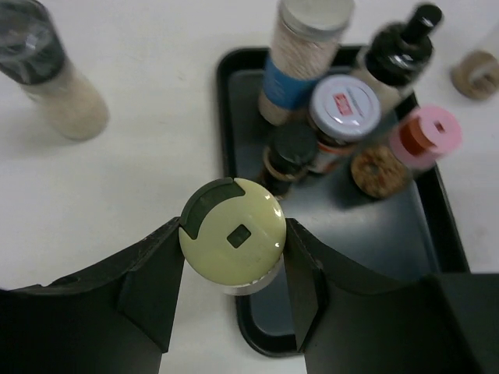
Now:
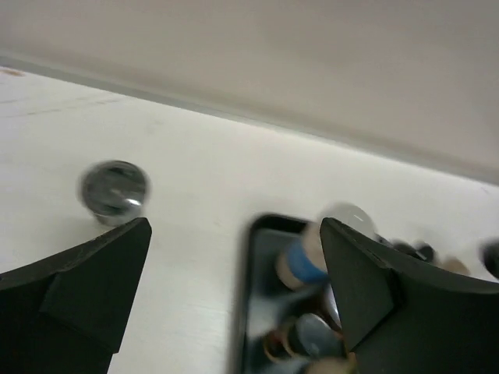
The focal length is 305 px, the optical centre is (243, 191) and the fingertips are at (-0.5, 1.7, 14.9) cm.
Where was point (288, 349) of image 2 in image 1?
[276, 175]
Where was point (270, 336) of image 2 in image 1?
[263, 174]
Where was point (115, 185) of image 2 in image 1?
[11, 26]
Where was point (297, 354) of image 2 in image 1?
[287, 174]
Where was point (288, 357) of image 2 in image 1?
[281, 187]
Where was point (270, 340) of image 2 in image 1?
[262, 178]
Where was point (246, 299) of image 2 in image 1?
[230, 149]
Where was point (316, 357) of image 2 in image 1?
[303, 167]
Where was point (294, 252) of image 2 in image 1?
[268, 76]
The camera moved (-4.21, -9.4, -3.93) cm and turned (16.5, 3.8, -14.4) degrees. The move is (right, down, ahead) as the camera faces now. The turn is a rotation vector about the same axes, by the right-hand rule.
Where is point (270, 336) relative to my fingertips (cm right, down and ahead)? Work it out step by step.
Match in image 1: (263, 174)
Lens distortion: small
Without the rotation = (263, 174) rotated by (-16.5, -3.8, 14.4) degrees = (236, 265)
Shift in y = 265 - 336 = -71 px
Pixels from centre = 265 - 191 = 74 px
Depth = (focal length * move down - pixels from centre * move ahead) / shift = (305 * (-9.4) - 74 * (-3.93)) / (-71) = (-2867 - (-290.82)) / (-71) = -2576.18 / (-71) = 36.3 cm
Right of the camera ~ 3.3 cm
Down from the camera ~ 17.4 cm
From the fingertips = (right, down, depth) - fingertips = (3.3, 17.4, 36.3) - (-0.5, 1.7, 14.9) = (3.8, 15.7, 21.4) cm
Would closing now pinch that exact spot? no
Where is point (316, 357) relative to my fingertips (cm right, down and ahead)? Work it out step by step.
Match in image 1: (303, 167)
Lens distortion: small
Without the rotation = (303, 167) rotated by (-16.5, -3.8, 14.4) degrees = (277, 268)
Shift in y = 268 - 357 = -89 px
Pixels from centre = 268 - 191 = 77 px
Depth = (focal length * move down - pixels from centre * move ahead) / shift = (305 * (-9.4) - 77 * (-3.93)) / (-89) = (-2867 - (-302.61)) / (-89) = -2564.39 / (-89) = 28.8 cm
Right of the camera ~ 7.0 cm
Down from the camera ~ 15.8 cm
From the fingertips = (right, down, depth) - fingertips = (7.0, 15.8, 28.8) - (-0.5, 1.7, 14.9) = (7.5, 14.1, 13.9) cm
Would closing now pinch that exact spot? no
